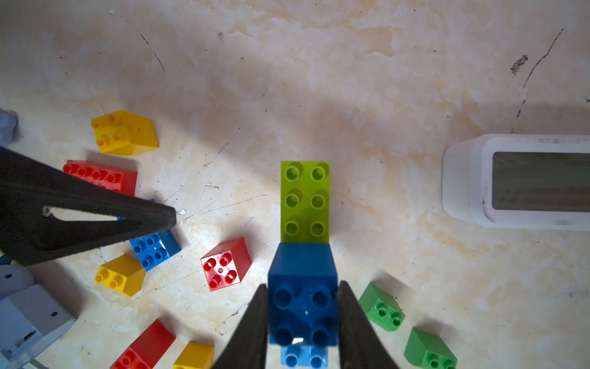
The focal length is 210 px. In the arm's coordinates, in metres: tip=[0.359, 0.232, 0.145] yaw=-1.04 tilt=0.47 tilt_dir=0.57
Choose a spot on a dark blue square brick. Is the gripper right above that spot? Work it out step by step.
Dark blue square brick: pixel (302, 293)
Where the gripper would land: (298, 299)
Error right in the image ≈ 0.002 m
Error up in the image ≈ 0.006 m
Image right, in the arm's axes = (cos(yaw), sin(yaw)) = (cos(-1.04), sin(-1.04)) = (0.506, -0.862)
Image up, in the arm's axes = (-sin(yaw), cos(yaw)) = (0.862, 0.506)
Move = error right × image right + error up × image up = 0.002 × (0.506, -0.862) + 0.006 × (0.862, 0.506) = (0.006, 0.001) m
New position = tip + move = (0.359, 0.232) + (0.006, 0.001) = (0.365, 0.233) m
Distance to move = √(0.006² + 0.001²) = 0.006 m
Lined up (within 0.02 m)? 0.006 < 0.02, so yes
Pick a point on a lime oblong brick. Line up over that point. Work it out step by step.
Lime oblong brick: pixel (305, 201)
Where the gripper would land: (298, 299)
Error right in the image ≈ 0.004 m
Error up in the image ≈ 0.039 m
Image right, in the arm's axes = (cos(yaw), sin(yaw)) = (cos(-1.04), sin(-1.04)) = (0.506, -0.862)
Image up, in the arm's axes = (-sin(yaw), cos(yaw)) = (0.862, 0.506)
Move = error right × image right + error up × image up = 0.004 × (0.506, -0.862) + 0.039 × (0.862, 0.506) = (0.036, 0.016) m
New position = tip + move = (0.359, 0.232) + (0.036, 0.016) = (0.395, 0.248) m
Distance to move = √(0.036² + 0.016²) = 0.039 m
Lined up already (within 0.02 m)? 0.039 ≥ 0.02, so no
